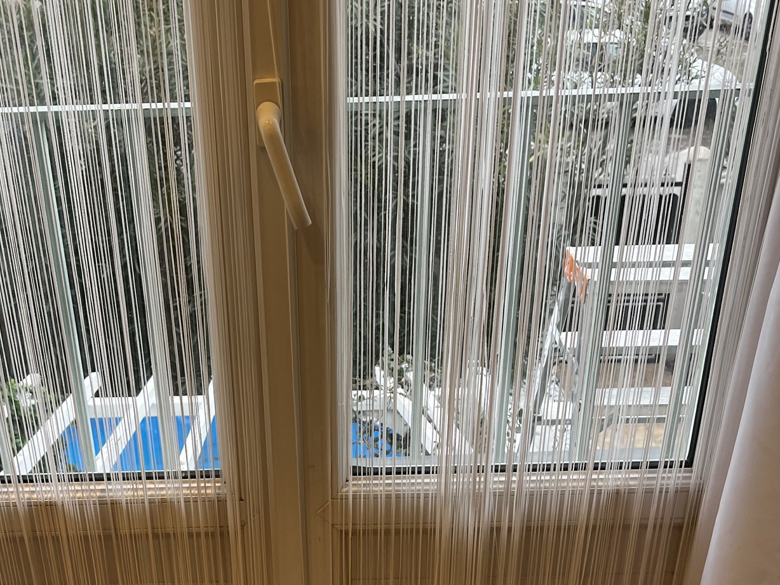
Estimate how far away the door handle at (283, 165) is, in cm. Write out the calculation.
Endpoints: (264, 100), (299, 229)
Physical span ≈ 14.4 cm
Span in the image = √((299 − 264)² + (229 − 100)²) = 134 px
Focal length ≈ 1020 px
Depth = focal length × physical span ÷ span in the image = 1020 × 14.4 ÷ 134 = 109.6 cm
